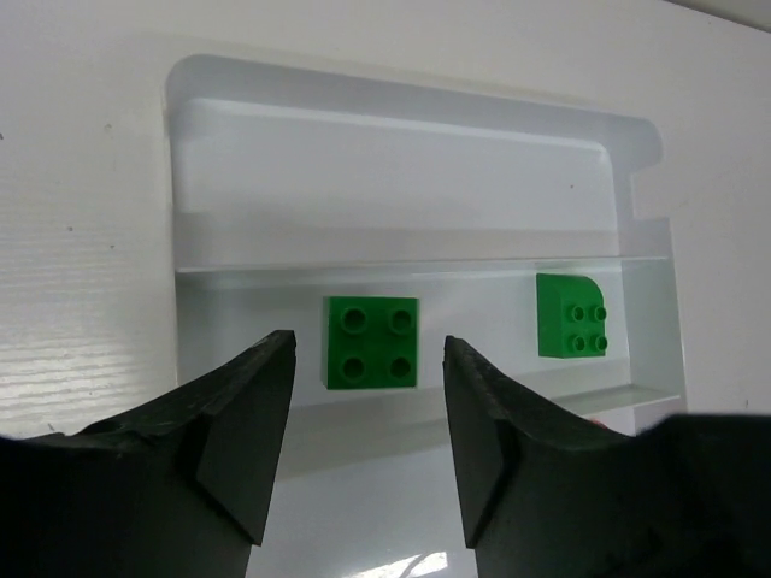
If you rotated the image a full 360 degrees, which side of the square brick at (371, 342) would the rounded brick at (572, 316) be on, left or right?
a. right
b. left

a.

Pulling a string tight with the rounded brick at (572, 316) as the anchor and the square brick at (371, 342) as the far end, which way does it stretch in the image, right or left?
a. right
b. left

b.

